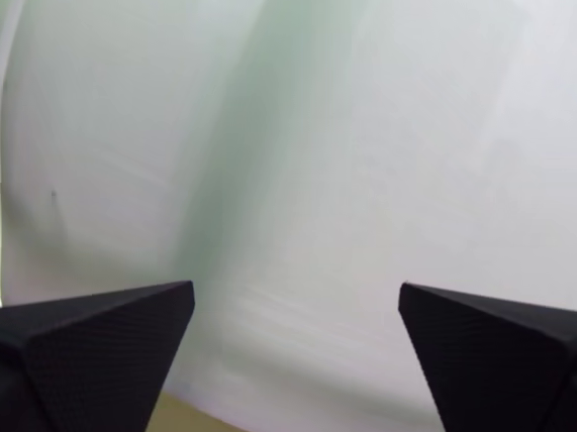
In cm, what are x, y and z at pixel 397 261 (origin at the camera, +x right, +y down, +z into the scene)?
(15.5, 6.6, 47.7)

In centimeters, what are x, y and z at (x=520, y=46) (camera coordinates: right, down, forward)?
(31.6, -22.8, 35.5)

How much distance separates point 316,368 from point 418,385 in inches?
7.45

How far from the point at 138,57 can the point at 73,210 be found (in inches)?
11.41

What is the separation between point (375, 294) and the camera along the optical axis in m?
0.50

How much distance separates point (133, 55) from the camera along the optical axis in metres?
0.43

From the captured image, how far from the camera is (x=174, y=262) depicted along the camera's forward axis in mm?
529

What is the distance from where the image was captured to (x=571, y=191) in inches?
15.84

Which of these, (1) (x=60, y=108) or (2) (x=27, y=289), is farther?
(2) (x=27, y=289)

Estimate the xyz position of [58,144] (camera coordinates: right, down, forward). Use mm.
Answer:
(-396, -118, 495)

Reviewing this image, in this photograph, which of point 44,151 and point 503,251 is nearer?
point 503,251

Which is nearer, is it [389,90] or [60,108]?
[389,90]

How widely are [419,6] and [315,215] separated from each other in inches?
12.43

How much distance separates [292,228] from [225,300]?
0.546 feet

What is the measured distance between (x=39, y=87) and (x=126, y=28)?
0.686 ft

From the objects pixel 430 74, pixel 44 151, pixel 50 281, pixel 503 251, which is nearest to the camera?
pixel 430 74

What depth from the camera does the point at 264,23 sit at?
0.40 meters

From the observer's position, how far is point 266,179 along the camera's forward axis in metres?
0.47

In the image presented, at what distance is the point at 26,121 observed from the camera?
48.9cm

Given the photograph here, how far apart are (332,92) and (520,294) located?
43.2cm

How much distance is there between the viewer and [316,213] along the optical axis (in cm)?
47.1

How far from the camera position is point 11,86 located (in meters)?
0.47

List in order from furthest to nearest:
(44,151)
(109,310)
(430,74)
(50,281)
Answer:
1. (50,281)
2. (44,151)
3. (430,74)
4. (109,310)
